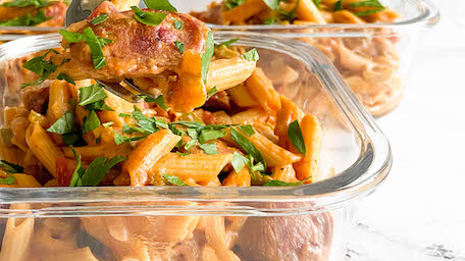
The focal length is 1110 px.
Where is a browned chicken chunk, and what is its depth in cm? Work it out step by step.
Location: (137, 43)
Opposite edges: (67, 50), (206, 36)
Apparent size = sqrt((206 - 67)^2 + (50 - 36)^2) = 140 px
Real size ≈ 4.9 cm
Depth = focal length * real size / apparent size = 1110 * 4.9 / 140 = 38.9 cm
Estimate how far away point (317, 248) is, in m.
0.357
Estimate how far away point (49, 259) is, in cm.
35.1
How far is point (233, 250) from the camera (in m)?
0.351
